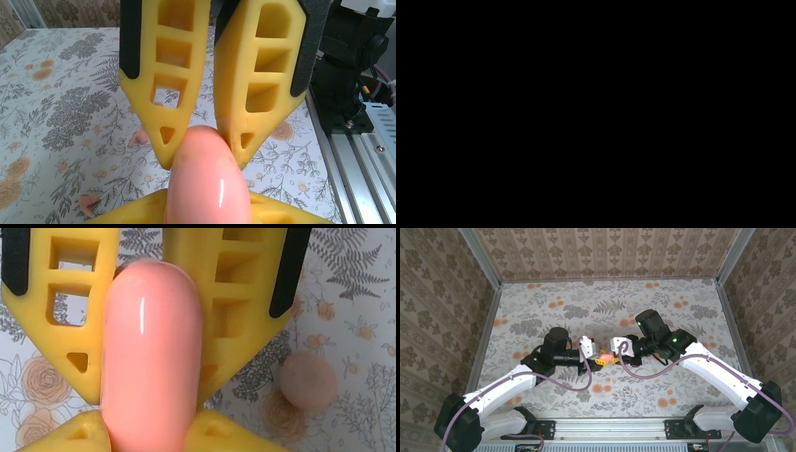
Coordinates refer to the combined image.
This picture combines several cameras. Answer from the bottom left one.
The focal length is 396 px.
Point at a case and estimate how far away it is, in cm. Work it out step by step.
Pixel: (152, 366)
Opposite edges: (101, 387), (197, 392)
Apparent span = √((197 - 101)² + (392 - 387)²) = 96 px
Physical span ≈ 2.0 cm
Depth = focal length × physical span / apparent span = 396 × 2.0 / 96 = 8.2 cm
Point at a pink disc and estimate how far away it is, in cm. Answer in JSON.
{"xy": [306, 381], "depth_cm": 32.4}
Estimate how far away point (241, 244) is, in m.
0.093
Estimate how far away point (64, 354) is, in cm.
9.3
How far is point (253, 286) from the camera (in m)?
0.096
